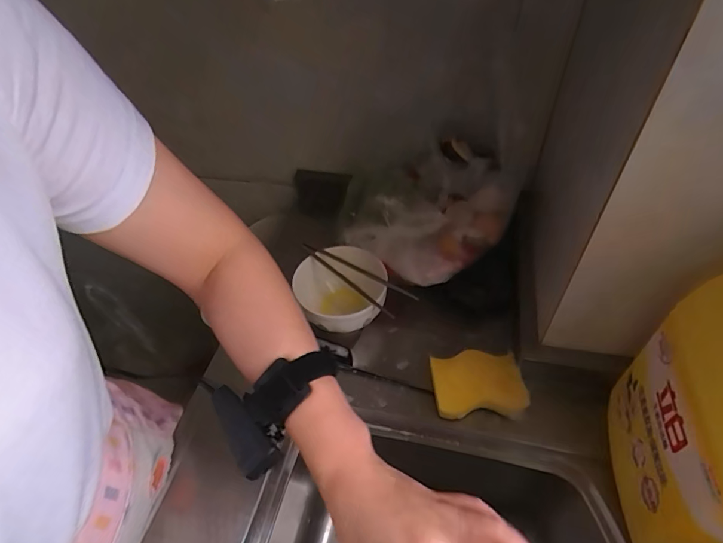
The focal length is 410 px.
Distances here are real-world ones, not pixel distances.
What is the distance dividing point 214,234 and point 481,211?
0.36m

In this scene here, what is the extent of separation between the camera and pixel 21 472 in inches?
8.09

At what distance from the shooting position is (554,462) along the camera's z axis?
456 mm

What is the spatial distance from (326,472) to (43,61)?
279 mm

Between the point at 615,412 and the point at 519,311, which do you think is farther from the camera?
the point at 519,311

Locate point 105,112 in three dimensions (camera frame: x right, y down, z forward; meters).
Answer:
(-0.139, -0.087, 0.225)

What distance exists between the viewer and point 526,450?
46.8cm

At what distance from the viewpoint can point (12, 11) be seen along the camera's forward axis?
0.18 metres

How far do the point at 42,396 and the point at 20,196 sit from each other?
0.10 m

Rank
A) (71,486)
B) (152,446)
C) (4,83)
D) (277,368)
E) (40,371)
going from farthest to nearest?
1. (152,446)
2. (277,368)
3. (71,486)
4. (40,371)
5. (4,83)

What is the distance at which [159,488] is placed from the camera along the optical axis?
0.43 meters

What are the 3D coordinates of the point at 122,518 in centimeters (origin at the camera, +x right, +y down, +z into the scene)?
(-21.1, 21.8, 36.5)

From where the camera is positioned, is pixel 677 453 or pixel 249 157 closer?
pixel 677 453

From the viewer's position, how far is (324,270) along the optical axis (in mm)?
579

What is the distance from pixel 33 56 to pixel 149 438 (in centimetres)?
36.7

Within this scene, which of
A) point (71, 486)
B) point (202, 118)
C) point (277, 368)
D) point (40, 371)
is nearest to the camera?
point (40, 371)

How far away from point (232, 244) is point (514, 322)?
41.5cm

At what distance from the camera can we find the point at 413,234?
561 mm

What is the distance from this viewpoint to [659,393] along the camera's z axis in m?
0.35

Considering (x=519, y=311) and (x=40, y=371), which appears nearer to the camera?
(x=40, y=371)

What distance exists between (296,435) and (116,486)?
0.647 feet

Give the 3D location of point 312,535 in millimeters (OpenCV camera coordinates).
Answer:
(-66, 360, 565)

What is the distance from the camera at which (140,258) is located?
0.30 metres
